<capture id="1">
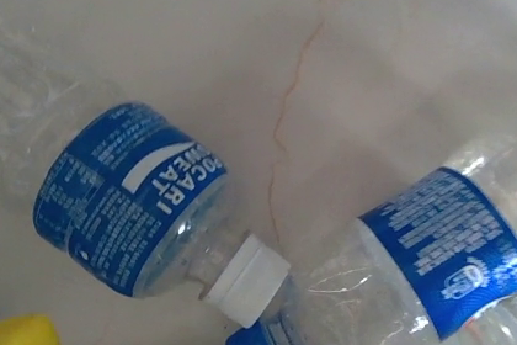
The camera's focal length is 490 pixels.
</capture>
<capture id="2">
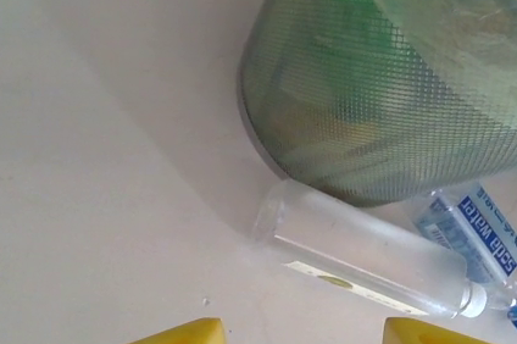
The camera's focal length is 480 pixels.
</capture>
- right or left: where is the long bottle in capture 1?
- Left
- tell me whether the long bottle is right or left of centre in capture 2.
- Right
